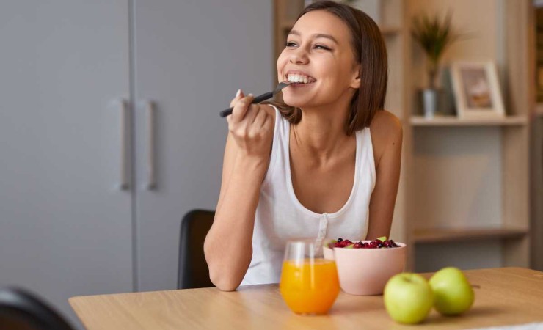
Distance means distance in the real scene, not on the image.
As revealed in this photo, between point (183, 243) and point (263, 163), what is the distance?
39 centimetres

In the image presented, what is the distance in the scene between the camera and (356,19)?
5.75 ft

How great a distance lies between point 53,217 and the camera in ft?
8.28

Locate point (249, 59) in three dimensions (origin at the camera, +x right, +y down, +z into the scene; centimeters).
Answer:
(-8, -40, 279)

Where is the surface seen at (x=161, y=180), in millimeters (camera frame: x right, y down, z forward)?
(-400, 57, 2656)

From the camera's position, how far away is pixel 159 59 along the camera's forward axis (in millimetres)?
2646

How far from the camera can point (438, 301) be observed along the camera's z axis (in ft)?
3.87

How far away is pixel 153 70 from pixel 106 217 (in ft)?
1.80

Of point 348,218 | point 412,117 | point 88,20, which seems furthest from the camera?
point 412,117

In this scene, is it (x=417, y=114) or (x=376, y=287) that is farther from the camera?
(x=417, y=114)

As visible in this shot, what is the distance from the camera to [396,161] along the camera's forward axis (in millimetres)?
1881

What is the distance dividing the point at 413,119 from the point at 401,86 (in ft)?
0.54

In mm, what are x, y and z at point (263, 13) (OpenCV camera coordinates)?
(-32, -579, 2805)

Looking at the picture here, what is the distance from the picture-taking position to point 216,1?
2.73m

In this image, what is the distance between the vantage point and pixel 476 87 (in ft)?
11.2

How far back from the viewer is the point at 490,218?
11.9ft

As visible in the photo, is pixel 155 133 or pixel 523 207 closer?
pixel 155 133

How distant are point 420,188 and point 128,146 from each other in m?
1.50

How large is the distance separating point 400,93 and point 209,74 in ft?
2.90

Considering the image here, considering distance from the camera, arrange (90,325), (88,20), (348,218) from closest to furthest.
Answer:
(90,325) → (348,218) → (88,20)

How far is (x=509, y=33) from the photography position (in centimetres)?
348

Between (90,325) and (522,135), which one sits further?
(522,135)

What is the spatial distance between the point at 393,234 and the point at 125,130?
129 centimetres
